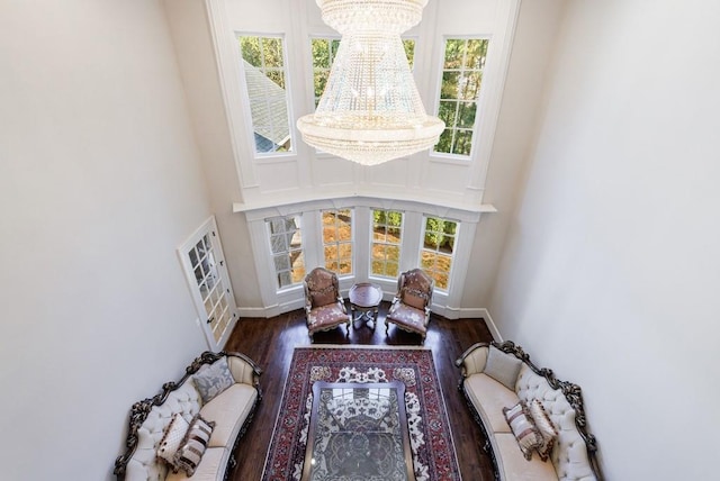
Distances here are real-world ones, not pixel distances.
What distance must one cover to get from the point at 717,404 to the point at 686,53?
7.67 feet

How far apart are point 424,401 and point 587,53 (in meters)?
4.59

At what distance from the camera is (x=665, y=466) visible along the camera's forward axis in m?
2.22

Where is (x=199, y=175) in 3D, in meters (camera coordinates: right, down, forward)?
(-2.28, -0.92, 4.40)

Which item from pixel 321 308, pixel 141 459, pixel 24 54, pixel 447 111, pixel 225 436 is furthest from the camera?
pixel 321 308

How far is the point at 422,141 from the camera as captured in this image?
2.18 m

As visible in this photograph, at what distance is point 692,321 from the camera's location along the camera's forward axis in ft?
6.79

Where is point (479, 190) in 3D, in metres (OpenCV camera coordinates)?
(1.79, -0.75, 4.61)

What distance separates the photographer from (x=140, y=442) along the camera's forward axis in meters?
2.92

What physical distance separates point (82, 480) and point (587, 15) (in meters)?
6.28

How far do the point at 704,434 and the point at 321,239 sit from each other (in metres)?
4.86

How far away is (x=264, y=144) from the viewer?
15.4 ft

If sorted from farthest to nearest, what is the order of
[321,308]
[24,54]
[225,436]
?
[321,308] > [225,436] > [24,54]

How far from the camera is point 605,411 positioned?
2.82 m

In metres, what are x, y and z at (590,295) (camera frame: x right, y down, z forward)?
(2.27, 0.54, 3.05)

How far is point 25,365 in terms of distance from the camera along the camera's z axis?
6.61 ft

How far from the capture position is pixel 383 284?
6.19 m

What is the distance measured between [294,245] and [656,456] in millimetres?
4982

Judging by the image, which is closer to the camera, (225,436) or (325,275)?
(225,436)

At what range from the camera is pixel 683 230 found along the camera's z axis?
84.6 inches

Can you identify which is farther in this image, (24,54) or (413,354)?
(413,354)

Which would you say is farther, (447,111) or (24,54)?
(447,111)

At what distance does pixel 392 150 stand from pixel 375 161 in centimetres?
23
